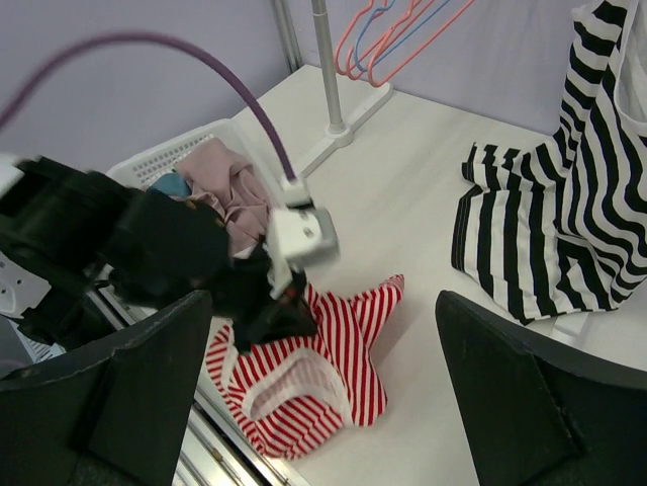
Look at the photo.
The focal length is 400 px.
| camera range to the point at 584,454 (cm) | 6.5 |
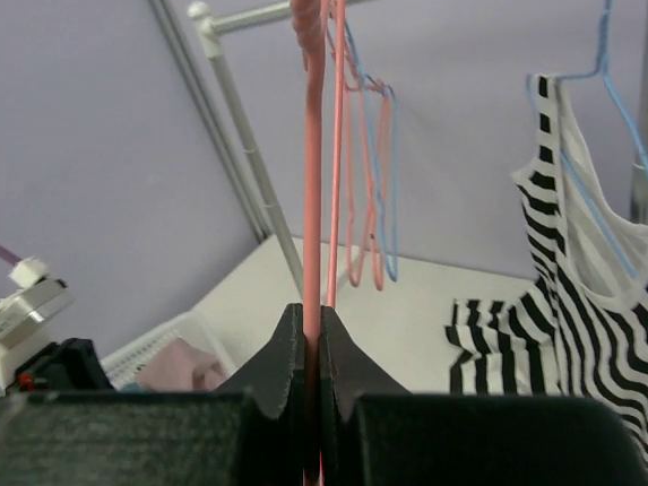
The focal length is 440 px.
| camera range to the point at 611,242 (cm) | 36.5 |
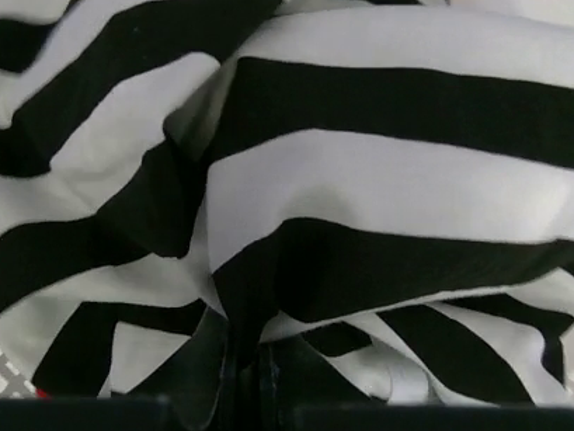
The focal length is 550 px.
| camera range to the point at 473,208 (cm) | 11.0 |
